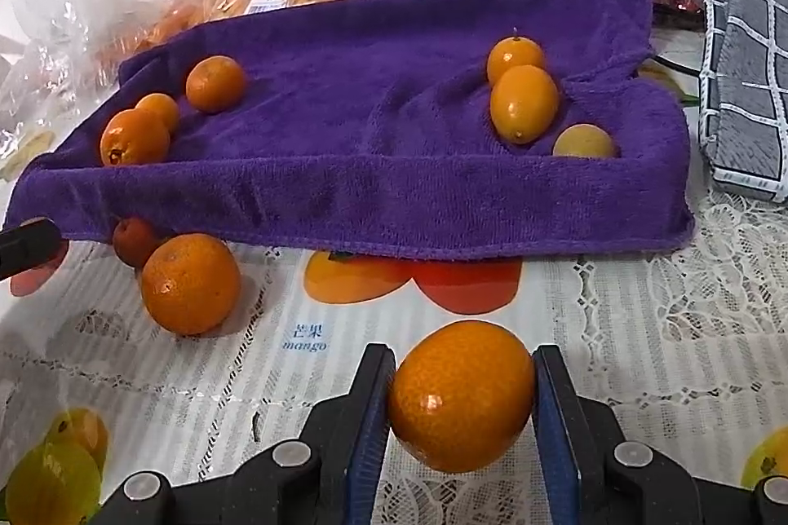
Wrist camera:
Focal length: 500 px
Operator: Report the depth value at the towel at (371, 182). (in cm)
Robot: Approximately 17.8 cm.
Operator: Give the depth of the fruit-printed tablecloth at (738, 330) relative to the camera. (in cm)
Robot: Approximately 15.1 cm.
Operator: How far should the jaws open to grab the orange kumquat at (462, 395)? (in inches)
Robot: Approximately 1.2 in.
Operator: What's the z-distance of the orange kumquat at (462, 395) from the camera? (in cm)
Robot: Approximately 9.9 cm.
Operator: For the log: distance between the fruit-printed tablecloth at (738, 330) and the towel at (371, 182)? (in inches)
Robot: Approximately 5.5 in.
